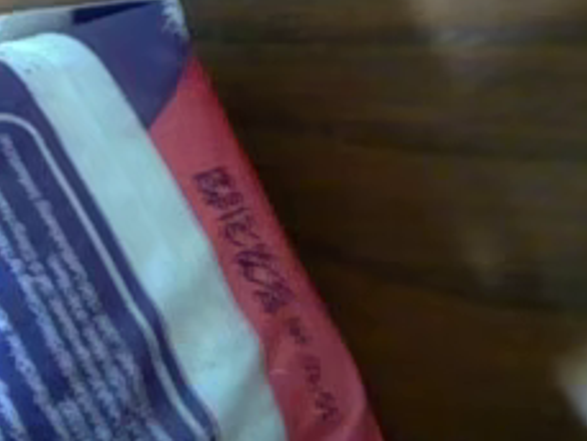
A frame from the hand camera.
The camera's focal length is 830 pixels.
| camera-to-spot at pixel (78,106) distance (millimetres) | 73 |
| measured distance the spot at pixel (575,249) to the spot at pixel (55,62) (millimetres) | 57 |
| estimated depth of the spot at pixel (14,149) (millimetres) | 69 |
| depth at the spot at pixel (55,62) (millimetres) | 73 |
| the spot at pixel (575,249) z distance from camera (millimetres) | 93 |
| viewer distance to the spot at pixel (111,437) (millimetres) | 70 |
